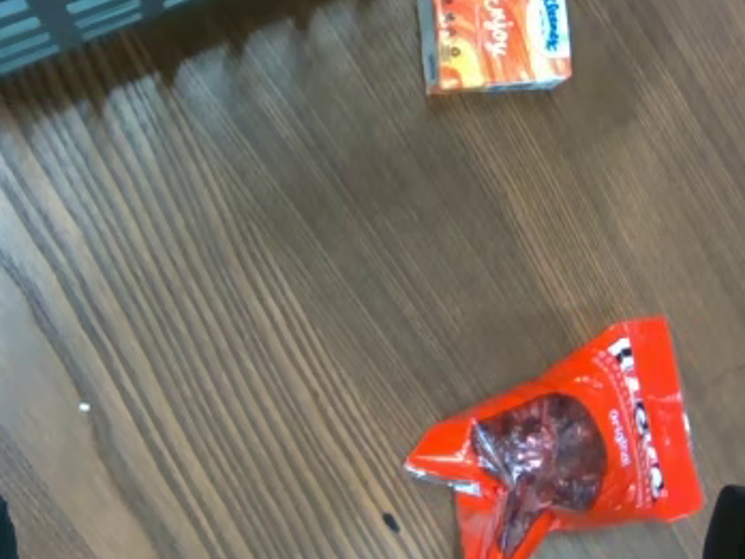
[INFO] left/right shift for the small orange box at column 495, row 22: 0.067 meters right
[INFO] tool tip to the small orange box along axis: 0.297 meters
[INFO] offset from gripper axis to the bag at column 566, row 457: 0.101 meters right, then 0.155 meters down
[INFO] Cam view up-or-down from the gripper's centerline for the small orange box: Up
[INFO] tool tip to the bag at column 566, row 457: 0.270 meters
